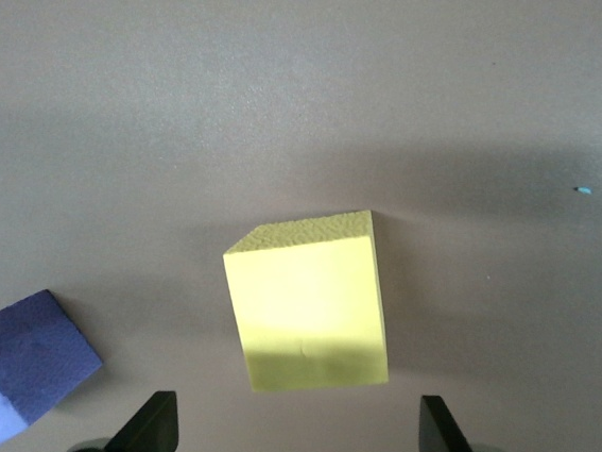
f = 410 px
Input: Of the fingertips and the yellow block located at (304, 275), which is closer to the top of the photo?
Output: the yellow block located at (304, 275)
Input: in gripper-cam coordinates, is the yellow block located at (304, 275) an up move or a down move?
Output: up
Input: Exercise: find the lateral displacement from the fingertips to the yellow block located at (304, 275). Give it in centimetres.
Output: right 0.2 centimetres
